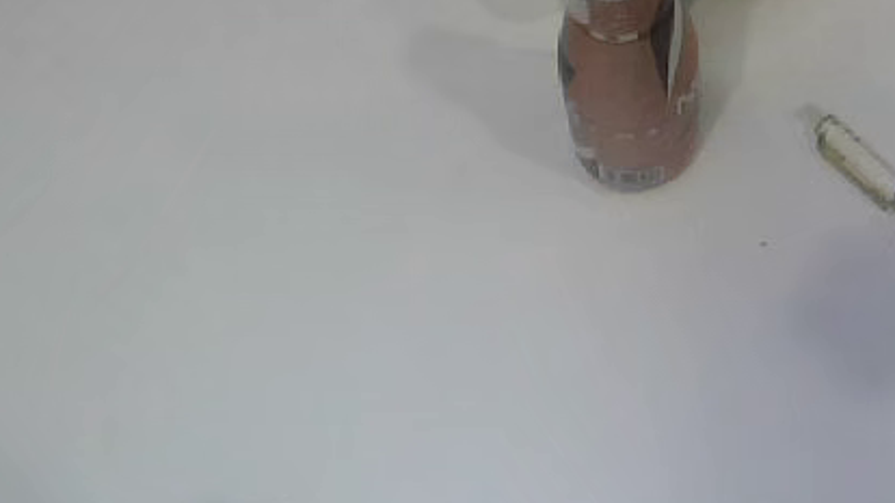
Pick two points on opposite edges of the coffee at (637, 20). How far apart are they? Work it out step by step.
Actual size ≈ 4.8 cm
Opposite edges: (563, 20), (688, 20)
Size in the image = 688 - 563 = 125 px
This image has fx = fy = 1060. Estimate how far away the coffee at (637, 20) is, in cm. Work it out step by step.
Distance = focal length * actual size / size in the image = 1060 * 4.8 / 125 = 40.7 cm
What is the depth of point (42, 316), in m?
0.527
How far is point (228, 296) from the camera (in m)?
0.511
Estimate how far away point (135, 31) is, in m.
0.579
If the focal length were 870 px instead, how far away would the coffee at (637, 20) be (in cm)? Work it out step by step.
Distance = focal length * actual size / size in the image = 870 * 4.8 / 125 = 33.4 cm
